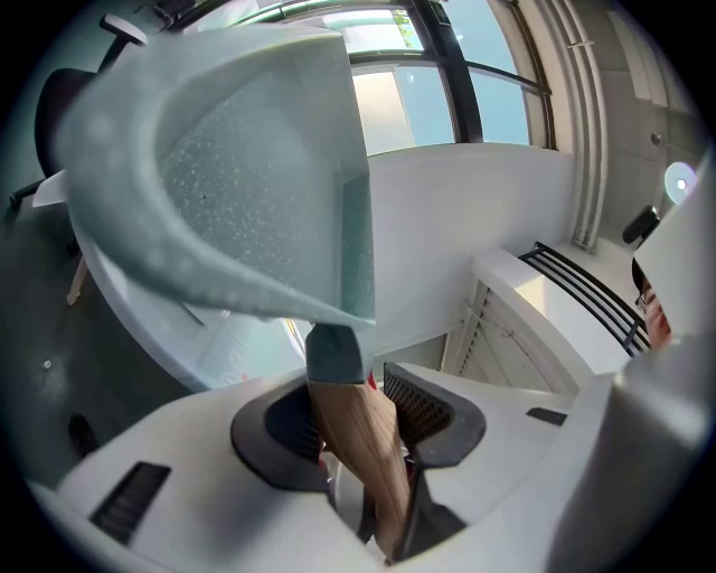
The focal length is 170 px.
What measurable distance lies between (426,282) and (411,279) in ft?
0.66

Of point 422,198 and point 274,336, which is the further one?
point 422,198

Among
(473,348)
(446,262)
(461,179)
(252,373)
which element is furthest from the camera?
(473,348)

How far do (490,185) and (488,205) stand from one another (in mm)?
197

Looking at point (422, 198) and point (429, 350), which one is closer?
point (422, 198)

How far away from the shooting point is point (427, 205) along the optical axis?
50.77 inches

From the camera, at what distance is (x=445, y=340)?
2.77 m

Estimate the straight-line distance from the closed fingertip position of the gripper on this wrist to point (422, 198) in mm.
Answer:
1474

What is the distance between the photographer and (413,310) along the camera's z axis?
1936 mm

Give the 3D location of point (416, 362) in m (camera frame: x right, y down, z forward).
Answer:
(1.169, 1.527, 3.072)

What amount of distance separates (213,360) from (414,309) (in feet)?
6.32

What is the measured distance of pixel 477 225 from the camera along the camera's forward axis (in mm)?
1426

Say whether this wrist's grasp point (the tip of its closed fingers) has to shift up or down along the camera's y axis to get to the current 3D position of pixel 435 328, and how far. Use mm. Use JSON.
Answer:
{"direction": "down", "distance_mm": 558}

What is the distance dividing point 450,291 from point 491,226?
0.86 meters

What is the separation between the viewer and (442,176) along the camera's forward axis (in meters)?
1.17

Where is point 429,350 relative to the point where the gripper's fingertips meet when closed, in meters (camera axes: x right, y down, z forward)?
(1.325, 1.178, 2.789)

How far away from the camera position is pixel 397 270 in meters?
1.60

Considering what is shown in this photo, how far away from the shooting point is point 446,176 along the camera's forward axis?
116.5 cm

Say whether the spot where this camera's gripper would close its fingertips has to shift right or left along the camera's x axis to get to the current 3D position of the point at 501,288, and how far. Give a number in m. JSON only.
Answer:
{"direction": "right", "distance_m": 1.339}

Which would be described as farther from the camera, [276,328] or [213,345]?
[276,328]

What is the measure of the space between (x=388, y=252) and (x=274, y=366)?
127.0 centimetres

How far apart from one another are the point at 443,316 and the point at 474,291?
0.52m

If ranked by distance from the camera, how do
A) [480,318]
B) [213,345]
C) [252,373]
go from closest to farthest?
[213,345], [252,373], [480,318]

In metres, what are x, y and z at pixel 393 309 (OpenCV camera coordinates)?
(0.405, 0.278, 1.881)

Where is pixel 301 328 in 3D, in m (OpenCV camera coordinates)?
(-0.286, 0.222, 0.824)

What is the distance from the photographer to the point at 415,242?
57.56 inches

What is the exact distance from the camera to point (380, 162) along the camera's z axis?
1.08 metres
